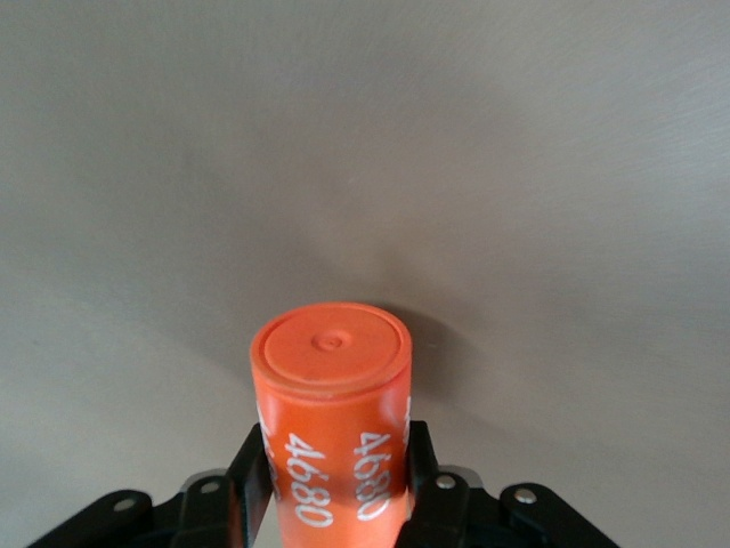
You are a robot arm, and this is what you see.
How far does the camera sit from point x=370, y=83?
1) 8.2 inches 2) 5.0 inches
2
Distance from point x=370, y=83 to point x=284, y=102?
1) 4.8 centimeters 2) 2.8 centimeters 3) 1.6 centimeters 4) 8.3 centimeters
2
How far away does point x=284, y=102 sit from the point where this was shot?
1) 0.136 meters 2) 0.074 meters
1
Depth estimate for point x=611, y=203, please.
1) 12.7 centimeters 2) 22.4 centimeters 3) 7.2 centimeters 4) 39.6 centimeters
1
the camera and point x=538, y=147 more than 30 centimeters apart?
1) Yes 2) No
2
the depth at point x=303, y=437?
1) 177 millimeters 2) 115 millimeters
2
